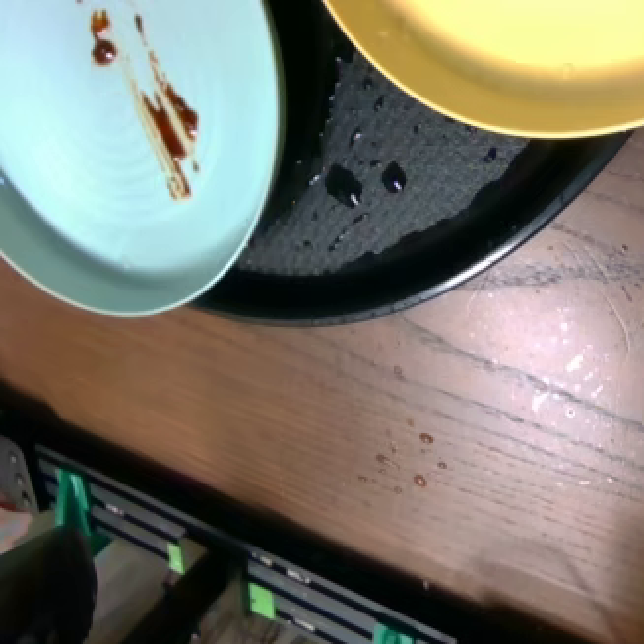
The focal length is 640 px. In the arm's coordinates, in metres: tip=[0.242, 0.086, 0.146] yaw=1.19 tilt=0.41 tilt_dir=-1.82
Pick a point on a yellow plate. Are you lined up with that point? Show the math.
Yellow plate: pixel (534, 67)
Going straight down, the gripper lands at: (582, 258)
Error right in the picture ≈ -0.019 m
Error up in the picture ≈ 0.063 m
Picture right, in the arm's axes = (cos(yaw), sin(yaw)) = (cos(1.19), sin(1.19)) = (0.372, 0.928)
Picture up, in the arm's axes = (-sin(yaw), cos(yaw)) = (-0.928, 0.372)
Move = error right * picture right + error up * picture up = -0.019 * (0.372, 0.928) + 0.063 * (-0.928, 0.372) = (-0.066, 0.006) m
New position = tip + move = (0.242, 0.086) + (-0.066, 0.006) = (0.176, 0.092) m
Distance to move = sqrt((-0.066)^2 + 0.006^2) = 0.066 m
Lined up (within 0.02 m)? 0.066 >= 0.02, so no
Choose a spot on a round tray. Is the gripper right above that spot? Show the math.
Round tray: pixel (363, 247)
Going straight down, the gripper lands at: (582, 258)
Error right in the picture ≈ -0.085 m
Error up in the picture ≈ -0.007 m
Picture right, in the arm's axes = (cos(yaw), sin(yaw)) = (cos(1.19), sin(1.19)) = (0.372, 0.928)
Picture up, in the arm's axes = (-sin(yaw), cos(yaw)) = (-0.928, 0.372)
Move = error right * picture right + error up * picture up = -0.085 * (0.372, 0.928) + (-0.007) * (-0.928, 0.372) = (-0.025, -0.081) m
New position = tip + move = (0.242, 0.086) + (-0.025, -0.081) = (0.217, 0.005) m
Distance to move = sqrt((-0.025)^2 + (-0.081)^2) = 0.085 m
Lined up (within 0.02 m)? 0.085 >= 0.02, so no
